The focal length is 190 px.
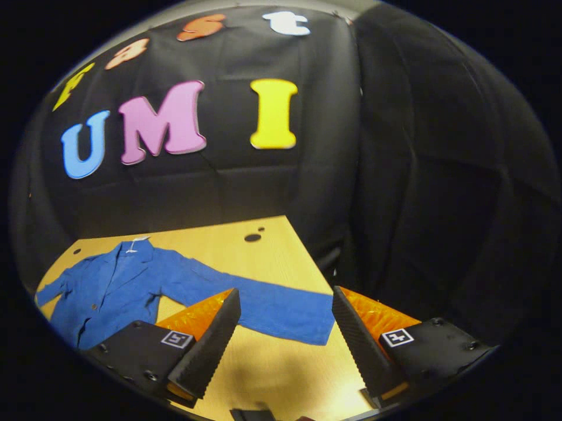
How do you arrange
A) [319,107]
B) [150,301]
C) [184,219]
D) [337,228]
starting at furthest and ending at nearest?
[337,228] → [184,219] → [319,107] → [150,301]

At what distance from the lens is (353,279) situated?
78.2 centimetres

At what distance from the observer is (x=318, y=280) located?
36.2 centimetres

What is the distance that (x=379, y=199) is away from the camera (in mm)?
626

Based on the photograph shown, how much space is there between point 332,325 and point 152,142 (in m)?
0.781

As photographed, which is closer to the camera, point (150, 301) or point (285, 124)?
point (150, 301)

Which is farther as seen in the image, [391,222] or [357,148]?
[357,148]

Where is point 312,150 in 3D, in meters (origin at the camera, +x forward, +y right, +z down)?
(0.667, 0.117, -0.256)

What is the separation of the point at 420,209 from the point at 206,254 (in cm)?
64.0

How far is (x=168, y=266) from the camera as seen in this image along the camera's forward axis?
0.408m

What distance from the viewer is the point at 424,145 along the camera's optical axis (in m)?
0.407

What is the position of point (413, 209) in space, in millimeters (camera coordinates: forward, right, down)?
(480, 409, -8)

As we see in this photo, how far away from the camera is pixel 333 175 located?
73.0 cm

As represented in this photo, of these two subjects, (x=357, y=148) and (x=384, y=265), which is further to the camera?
(x=357, y=148)

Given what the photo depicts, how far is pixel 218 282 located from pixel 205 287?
3.3 cm

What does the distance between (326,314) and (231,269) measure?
0.242m

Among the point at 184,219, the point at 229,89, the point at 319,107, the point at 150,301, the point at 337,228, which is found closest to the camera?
the point at 150,301

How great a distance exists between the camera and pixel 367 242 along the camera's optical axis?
699 mm

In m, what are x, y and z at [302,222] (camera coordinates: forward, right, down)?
(0.796, 0.094, 0.058)

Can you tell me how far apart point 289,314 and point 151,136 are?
730mm

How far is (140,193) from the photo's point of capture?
1.907ft

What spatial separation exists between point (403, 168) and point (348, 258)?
1.753 ft

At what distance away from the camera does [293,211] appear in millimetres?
763
